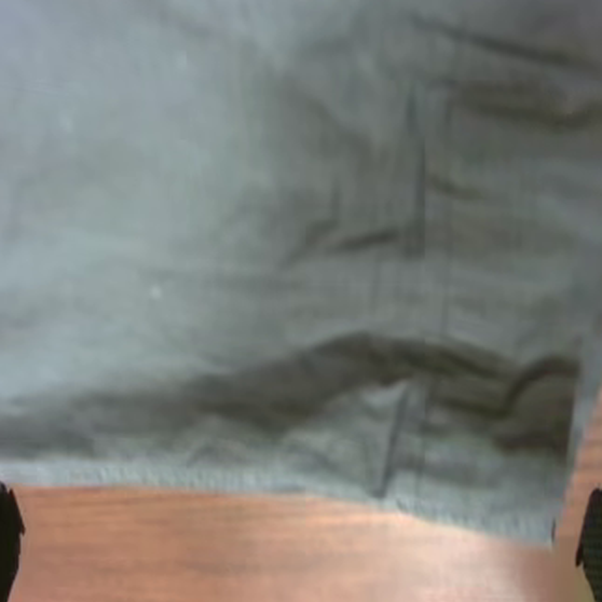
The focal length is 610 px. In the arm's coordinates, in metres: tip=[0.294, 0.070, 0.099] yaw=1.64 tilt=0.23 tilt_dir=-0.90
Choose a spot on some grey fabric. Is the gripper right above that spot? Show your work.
Grey fabric: pixel (196, 224)
Where the gripper would land: (370, 225)
Gap right in the image ~ -0.057 m
Gap up in the image ~ -0.006 m
Image right, in the arm's axes = (cos(yaw), sin(yaw)) = (cos(1.64), sin(1.64)) = (-0.069, 0.998)
Image up, in the arm's axes = (-sin(yaw), cos(yaw)) = (-0.998, -0.069)
Move = gap right * image right + gap up * image up = -0.057 * (-0.069, 0.998) + (-0.006) * (-0.998, -0.069) = (0.010, -0.056) m
New position = tip + move = (0.294, 0.070) + (0.010, -0.056) = (0.304, 0.014) m
Distance to move = sqrt(0.010**2 + (-0.056)**2) = 0.057 m
Lined up (within 0.02 m)? 0.057 >= 0.02, so no
